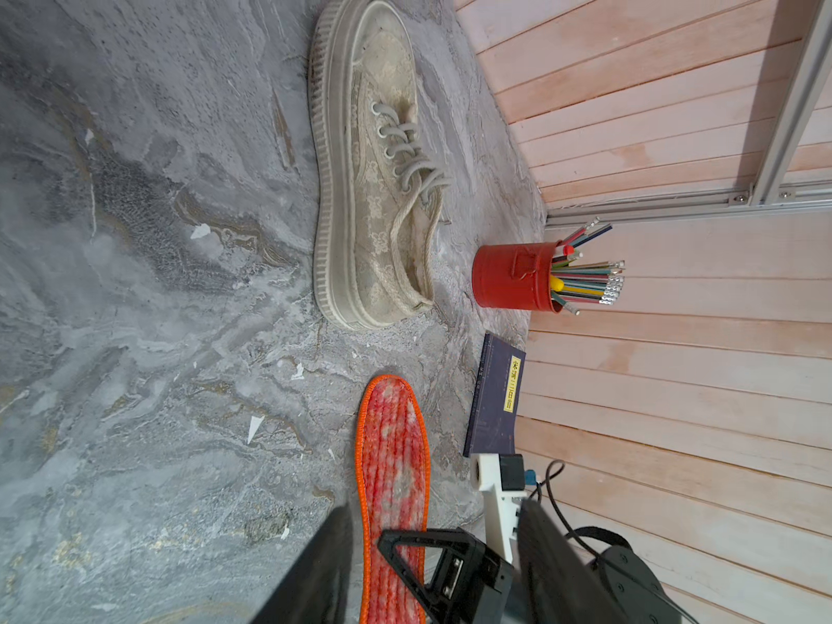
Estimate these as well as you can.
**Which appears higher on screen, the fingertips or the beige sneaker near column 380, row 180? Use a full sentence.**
In the photo, the beige sneaker near column 380, row 180 appears higher than the fingertips.

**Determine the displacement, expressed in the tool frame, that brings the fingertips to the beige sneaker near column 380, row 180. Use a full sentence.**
Measured from the fingertips in the gripper frame, the beige sneaker near column 380, row 180 lies 4.1 cm left, 5.6 cm up and 21.7 cm forward.

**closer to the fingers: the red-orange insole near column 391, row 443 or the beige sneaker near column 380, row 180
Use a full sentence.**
Comparing distances from the fingertips to the red-orange insole near column 391, row 443 and to the beige sneaker near column 380, row 180, the shorter one belongs to the beige sneaker.

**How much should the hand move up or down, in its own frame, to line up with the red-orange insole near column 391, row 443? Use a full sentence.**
For the arm to point straight at the red-orange insole near column 391, row 443, its up/down shift in the tool frame is 18.8 cm down.

